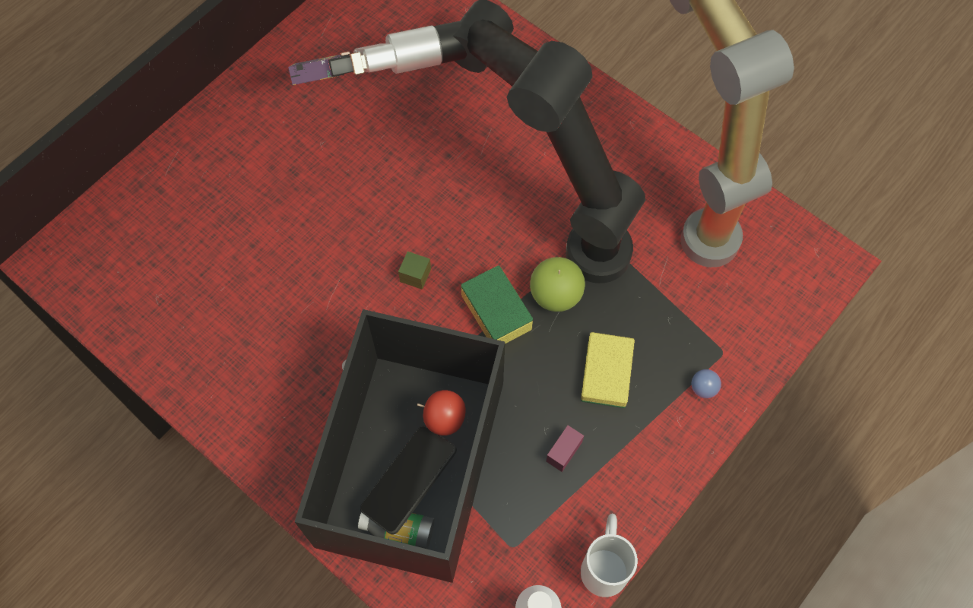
**Question:** Give the 3D distance separating the block seen at (565, 448) and the sponge seen at (607, 370). (in centimeters)
**Answer:** Looks like 14 cm.

**Question:** Give the 3D distance separating the box seen at (311, 70) and point (300, 512). (in centimeters)
**Answer:** Looks like 68 cm.

**Question:** Give the 3D distance separating the cube seen at (414, 270) and point (317, 572). (in centimeters)
**Answer:** Looks like 104 cm.

**Question:** Give the 3D distance separating point (498, 401) and point (335, 501). (in centimeters)
**Answer:** Looks like 27 cm.

